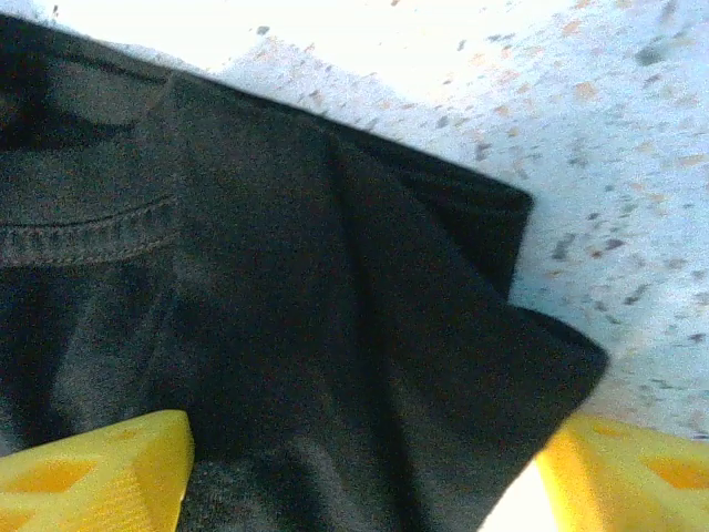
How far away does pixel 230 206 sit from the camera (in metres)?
0.11

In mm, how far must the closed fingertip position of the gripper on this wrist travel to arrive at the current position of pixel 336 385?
17

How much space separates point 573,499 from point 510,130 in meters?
0.07

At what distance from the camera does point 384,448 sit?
0.11 m

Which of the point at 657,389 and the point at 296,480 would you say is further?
the point at 296,480

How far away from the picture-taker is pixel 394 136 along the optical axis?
3.64 inches

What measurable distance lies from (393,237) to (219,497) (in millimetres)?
83

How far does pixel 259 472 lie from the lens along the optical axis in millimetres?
116

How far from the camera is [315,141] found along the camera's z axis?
97mm

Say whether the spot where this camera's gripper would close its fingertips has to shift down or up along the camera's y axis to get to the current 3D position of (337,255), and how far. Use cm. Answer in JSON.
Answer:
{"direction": "up", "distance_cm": 3.8}

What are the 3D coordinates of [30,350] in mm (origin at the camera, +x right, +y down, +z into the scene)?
(-111, 27, 146)

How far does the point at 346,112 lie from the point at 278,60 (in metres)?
0.02

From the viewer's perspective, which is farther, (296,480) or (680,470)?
(296,480)

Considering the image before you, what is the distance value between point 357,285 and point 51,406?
121mm

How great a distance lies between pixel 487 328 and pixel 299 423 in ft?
0.18

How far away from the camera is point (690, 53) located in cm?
7.3

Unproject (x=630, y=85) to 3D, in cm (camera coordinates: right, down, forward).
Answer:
(4.9, -3.3, 7.6)

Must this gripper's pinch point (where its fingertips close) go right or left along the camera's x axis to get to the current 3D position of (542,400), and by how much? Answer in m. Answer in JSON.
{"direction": "right", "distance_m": 0.038}

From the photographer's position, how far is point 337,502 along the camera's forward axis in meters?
0.11

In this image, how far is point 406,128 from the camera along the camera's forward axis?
91 millimetres

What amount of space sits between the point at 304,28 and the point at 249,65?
0.02m

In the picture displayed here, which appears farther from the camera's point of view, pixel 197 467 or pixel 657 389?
pixel 197 467

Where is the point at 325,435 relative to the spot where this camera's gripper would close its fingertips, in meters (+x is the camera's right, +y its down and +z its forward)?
(-0.009, 0.007, 0.017)

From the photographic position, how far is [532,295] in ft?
0.29

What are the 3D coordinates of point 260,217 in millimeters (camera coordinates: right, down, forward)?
(-23, -13, 104)
